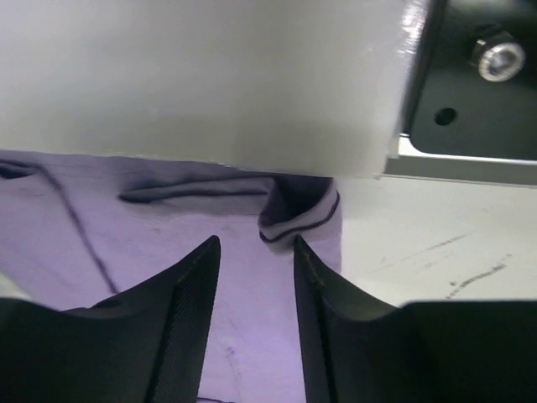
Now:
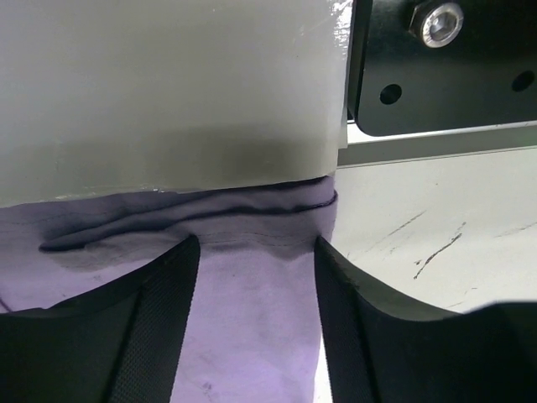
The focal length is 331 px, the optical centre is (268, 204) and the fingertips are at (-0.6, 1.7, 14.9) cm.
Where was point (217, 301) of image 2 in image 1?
[253, 274]
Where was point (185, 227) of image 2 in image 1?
[236, 200]
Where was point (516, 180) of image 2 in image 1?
out of view
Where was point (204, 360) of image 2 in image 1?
[232, 325]
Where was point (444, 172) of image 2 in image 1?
[493, 199]
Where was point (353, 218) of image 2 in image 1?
[393, 226]
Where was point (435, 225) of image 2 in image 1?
[477, 250]
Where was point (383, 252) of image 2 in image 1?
[417, 265]
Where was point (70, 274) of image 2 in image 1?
[135, 223]
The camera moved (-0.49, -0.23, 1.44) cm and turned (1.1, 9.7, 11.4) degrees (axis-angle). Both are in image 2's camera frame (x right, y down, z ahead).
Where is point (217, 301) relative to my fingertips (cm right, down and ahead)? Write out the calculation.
Same point in image 1: (253, 274)
Lens distortion: small, but there's too little parallax to triangulate reliably
Depth ~ 18.0 cm
Right of the camera = (x - centre x) * depth / focal length = (217 - 268) * 18.0 / 331 = -2.8 cm
Down from the camera = (y - centre y) * depth / focal length = (301 - 204) * 18.0 / 331 = 5.3 cm
Offset = (right, down, depth) - fingertips = (-2.8, 5.3, 18.0) - (-0.6, 1.7, 14.9) = (-2.2, 3.6, 3.1) cm
Between the fingers? no
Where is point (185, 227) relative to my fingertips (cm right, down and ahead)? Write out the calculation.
Same point in image 1: (236, 200)
Lens distortion: small
Corrected for the turn = (236, 200) rotated by (-1.1, -9.7, -11.4) degrees = (179, 219)
Shift in y = 219 - 227 = -8 px, too small to triangulate
Depth ~ 13.5 cm
Right of the camera = (x - centre x) * depth / focal length = (185 - 268) * 13.5 / 331 = -3.4 cm
Down from the camera = (y - centre y) * depth / focal length = (227 - 204) * 13.5 / 331 = 0.9 cm
Offset = (right, down, depth) - fingertips = (-3.4, 0.9, 13.5) - (-0.6, 1.7, 14.9) = (-2.8, -0.8, -1.4) cm
Between the fingers? maybe
